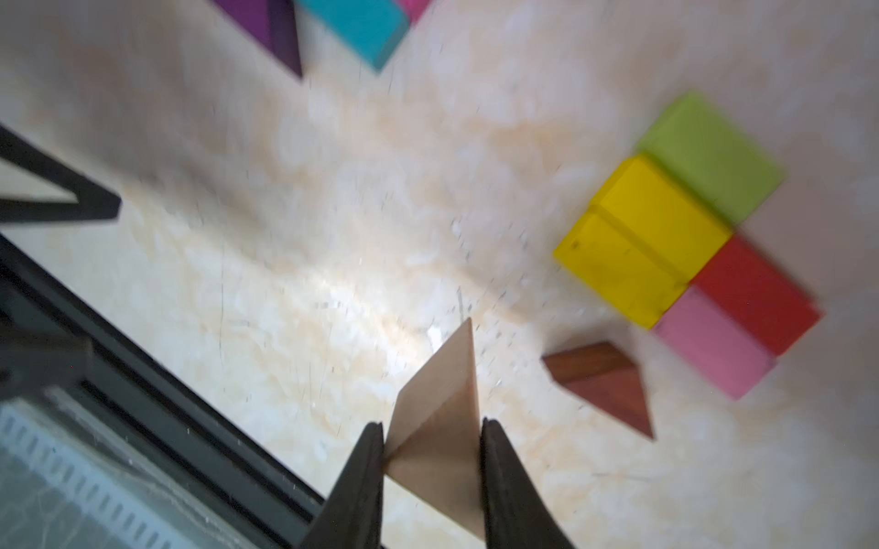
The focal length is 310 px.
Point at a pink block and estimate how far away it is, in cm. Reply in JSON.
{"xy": [694, 328], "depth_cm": 16.3}
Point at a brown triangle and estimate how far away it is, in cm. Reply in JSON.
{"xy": [596, 372], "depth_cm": 15.8}
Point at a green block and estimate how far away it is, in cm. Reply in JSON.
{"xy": [694, 143], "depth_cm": 15.0}
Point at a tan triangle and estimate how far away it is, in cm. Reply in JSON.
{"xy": [431, 447], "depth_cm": 8.4}
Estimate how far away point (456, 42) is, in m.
0.17
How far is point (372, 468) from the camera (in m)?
0.08
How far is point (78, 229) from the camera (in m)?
0.20
